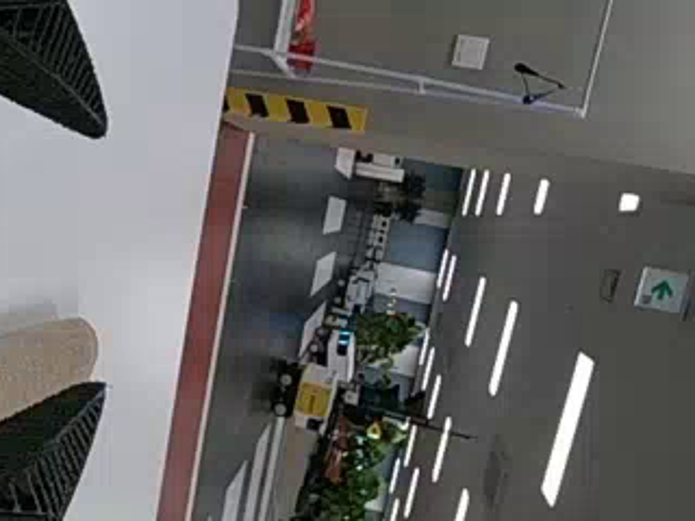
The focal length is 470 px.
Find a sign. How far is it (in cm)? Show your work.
Location: (665, 285)
Opposite edges: (659, 308), (665, 270)
Size in the image = sqrt((665 - 659)^2 + (308 - 270)^2) = 38 px
Physical size: about 21.8 cm
Distance from the camera = focal length * physical size / size in the image = 470 * 21.8 / 38 = 269.6 cm
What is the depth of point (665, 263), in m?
2.935
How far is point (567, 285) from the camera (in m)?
4.459
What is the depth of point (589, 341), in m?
3.766
